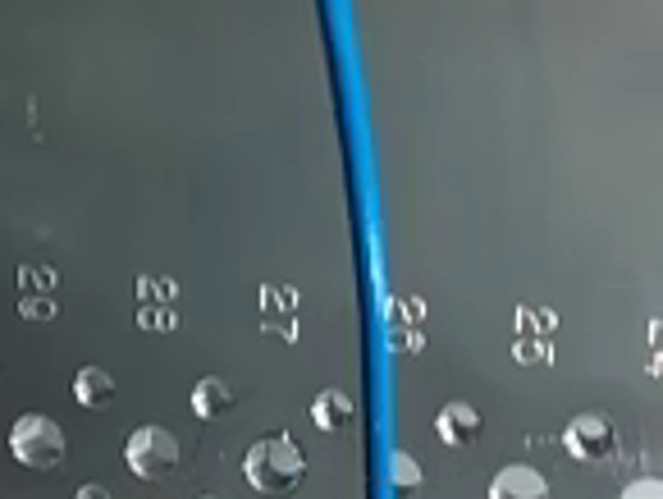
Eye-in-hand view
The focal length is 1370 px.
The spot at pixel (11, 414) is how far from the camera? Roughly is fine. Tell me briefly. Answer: Depth: 9 inches.
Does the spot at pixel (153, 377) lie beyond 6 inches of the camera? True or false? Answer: True
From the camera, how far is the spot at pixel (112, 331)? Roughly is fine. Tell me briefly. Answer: Roughly 9 inches from the viewpoint.
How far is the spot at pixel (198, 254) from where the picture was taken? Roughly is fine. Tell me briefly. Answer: Looks like 9 inches.
